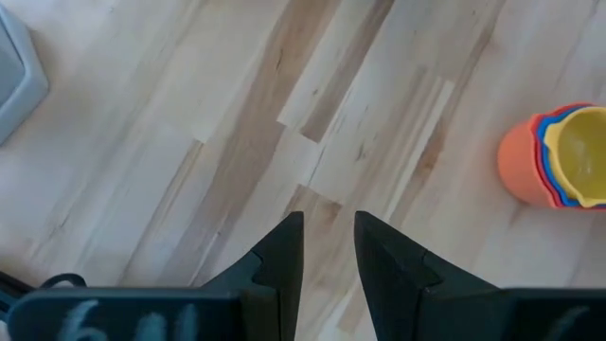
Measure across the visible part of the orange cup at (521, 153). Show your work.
Physical size ≈ 6.9 cm
Edge pixels: (516, 126), (531, 204)
Size in pixels = √((531 - 516)² + (204 - 126)²) = 79 px
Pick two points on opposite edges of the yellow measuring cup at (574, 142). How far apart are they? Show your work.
Physical size ≈ 6.6 cm
Edge pixels: (574, 112), (574, 197)
Size in pixels = 197 - 112 = 85 px
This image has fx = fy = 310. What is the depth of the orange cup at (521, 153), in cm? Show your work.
Distance from the camera = focal length · physical size / size in pixels = 310 · 6.9 / 79 = 27.1 cm
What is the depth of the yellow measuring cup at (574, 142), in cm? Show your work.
Distance from the camera = focal length · physical size / size in pixels = 310 · 6.6 / 85 = 24.1 cm
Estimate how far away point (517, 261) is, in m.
0.282
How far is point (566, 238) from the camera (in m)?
0.286
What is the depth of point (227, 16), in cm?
28.0
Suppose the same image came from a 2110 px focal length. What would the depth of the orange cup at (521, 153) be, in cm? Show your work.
Distance from the camera = focal length · physical size / size in pixels = 2110 · 6.9 / 79 = 184.3 cm
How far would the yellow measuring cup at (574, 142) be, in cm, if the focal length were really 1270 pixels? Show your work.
Distance from the camera = focal length · physical size / size in pixels = 1270 · 6.6 / 85 = 98.6 cm
